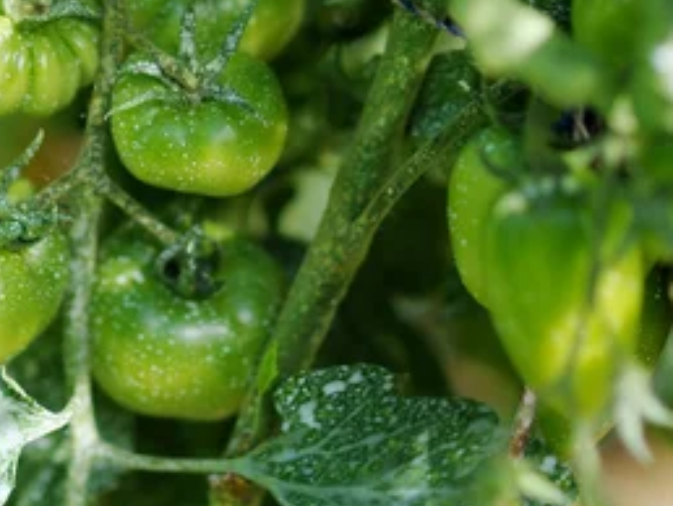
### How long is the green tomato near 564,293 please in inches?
Around 2.1 inches.

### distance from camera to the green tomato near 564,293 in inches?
Around 19.8 inches.

